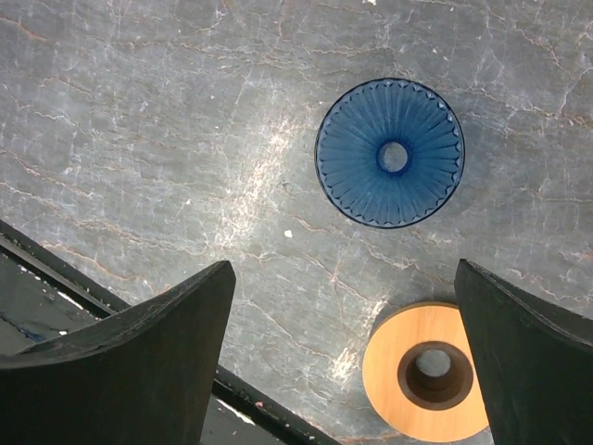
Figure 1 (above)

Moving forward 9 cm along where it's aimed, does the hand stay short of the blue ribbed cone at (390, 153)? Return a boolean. true
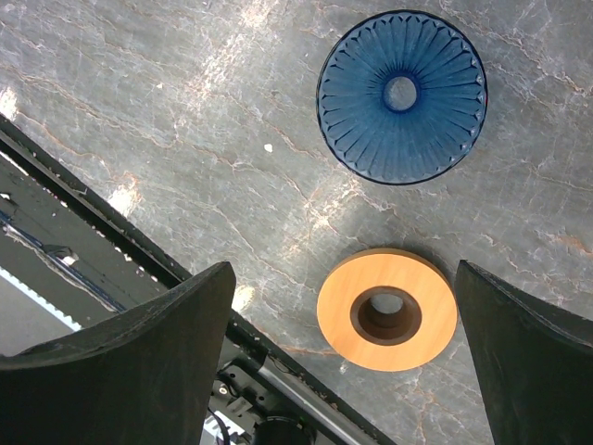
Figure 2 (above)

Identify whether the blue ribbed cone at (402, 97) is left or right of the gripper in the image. right
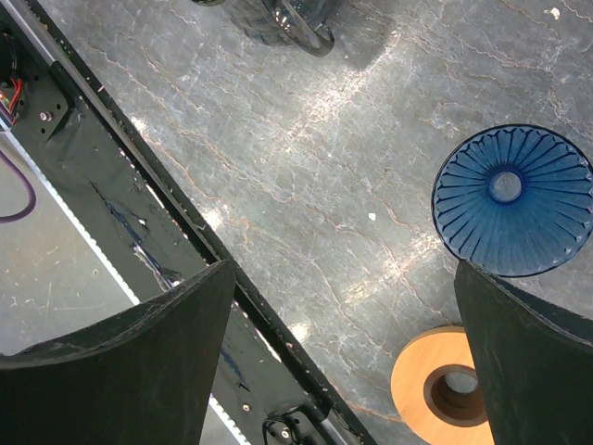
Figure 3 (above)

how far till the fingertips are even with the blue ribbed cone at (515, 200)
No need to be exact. 13 cm
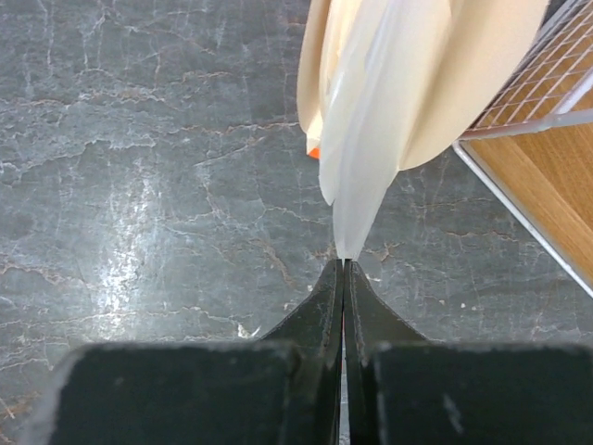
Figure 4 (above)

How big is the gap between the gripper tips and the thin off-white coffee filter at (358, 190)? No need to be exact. 3 cm
